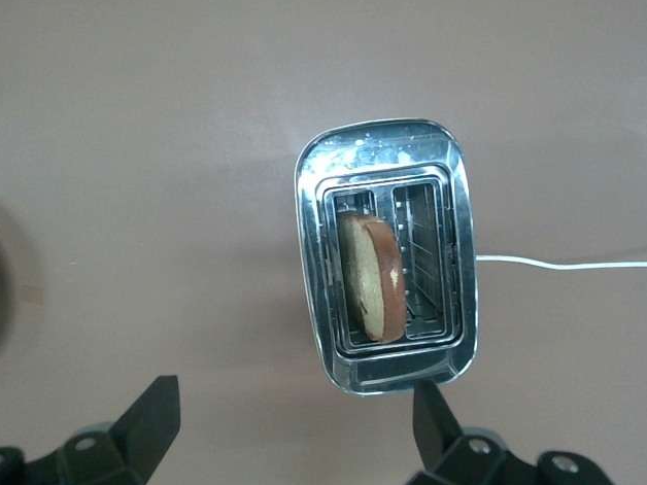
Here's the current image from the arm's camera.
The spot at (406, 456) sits 0.583 meters from the camera.
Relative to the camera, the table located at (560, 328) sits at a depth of 0.556 meters.
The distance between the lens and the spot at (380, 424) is 0.575 meters.
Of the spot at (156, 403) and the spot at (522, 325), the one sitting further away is the spot at (522, 325).
